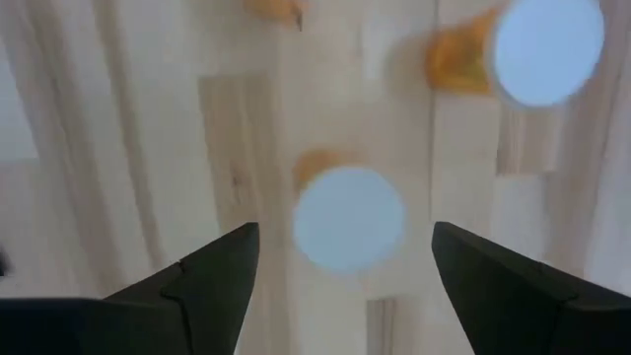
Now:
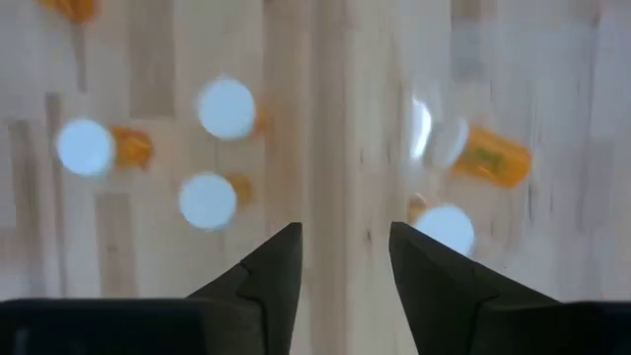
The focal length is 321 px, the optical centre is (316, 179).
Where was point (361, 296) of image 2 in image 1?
[614, 209]
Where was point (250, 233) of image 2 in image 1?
[478, 130]
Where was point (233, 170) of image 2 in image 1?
[459, 21]
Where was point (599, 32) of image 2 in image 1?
out of view
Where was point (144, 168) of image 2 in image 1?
[298, 21]
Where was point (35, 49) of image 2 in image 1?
out of view
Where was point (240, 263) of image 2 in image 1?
on the gripper
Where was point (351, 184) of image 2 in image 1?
out of view
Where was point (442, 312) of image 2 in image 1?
on the gripper
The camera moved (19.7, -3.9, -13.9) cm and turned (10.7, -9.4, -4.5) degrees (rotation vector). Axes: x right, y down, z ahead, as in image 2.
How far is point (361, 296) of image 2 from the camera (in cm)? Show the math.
Match in image 1: (614, 209)
Lens distortion: small
Corrected for the turn = (614, 209) rotated by (-10.7, 9.4, 4.5) degrees = (744, 316)
Parallax in x = 744 - 361 = 383 px
Pixels from centre = 744 - 316 = 428 px
Depth = (focal length * move right - pixels from centre * move ahead) / parallax = (321 * 19.7 - 428 * (-13.9)) / 383 = (6323.7 - (-5949.2)) / 383 = 12272.9 / 383 = 32.0 cm
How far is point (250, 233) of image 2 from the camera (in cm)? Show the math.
Match in image 1: (478, 130)
Lens distortion: small
Corrected for the turn = (478, 130) rotated by (-10.7, 9.4, 4.5) degrees = (550, 205)
Parallax in x = 550 - 250 = 300 px
Pixels from centre = 550 - 316 = 234 px
Depth = (focal length * move right - pixels from centre * move ahead) / parallax = (321 * 19.7 - 234 * (-13.9)) / 300 = (6323.7 - (-3252.6)) / 300 = 9576.3 / 300 = 31.9 cm
